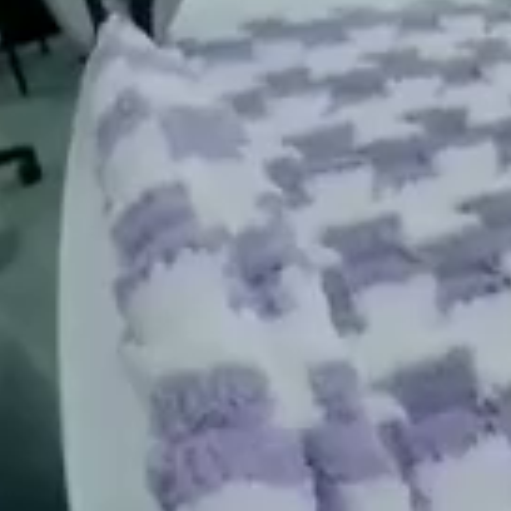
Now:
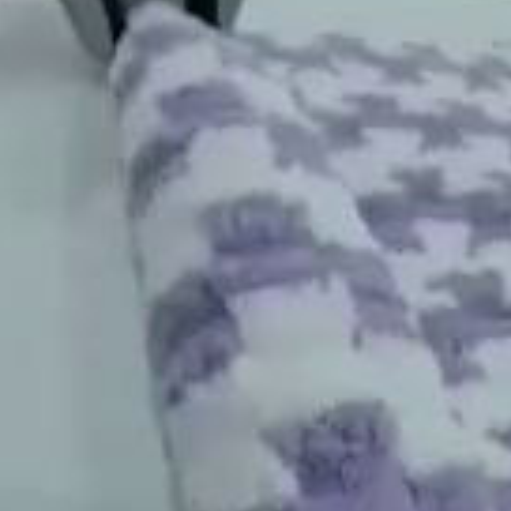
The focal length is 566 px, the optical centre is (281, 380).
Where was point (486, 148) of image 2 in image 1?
out of view
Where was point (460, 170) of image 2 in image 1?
out of view
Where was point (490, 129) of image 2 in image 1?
out of view
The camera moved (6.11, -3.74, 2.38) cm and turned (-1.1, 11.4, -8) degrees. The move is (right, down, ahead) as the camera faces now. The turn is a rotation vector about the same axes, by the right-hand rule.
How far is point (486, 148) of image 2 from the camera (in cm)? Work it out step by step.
Match in image 1: out of view, so can't triangulate
Estimated depth ≈ 21.3 cm
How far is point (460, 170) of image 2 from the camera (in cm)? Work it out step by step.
Match in image 1: out of view, so can't triangulate
Estimated depth ≈ 20.1 cm
